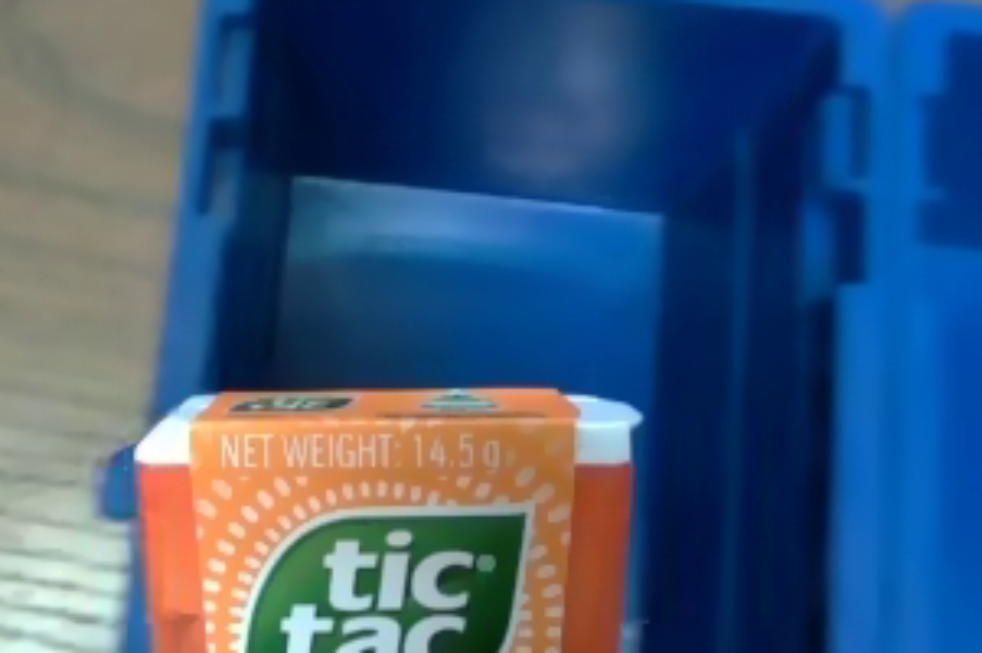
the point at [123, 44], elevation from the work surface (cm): 0
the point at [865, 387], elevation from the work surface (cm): 8
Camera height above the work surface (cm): 22
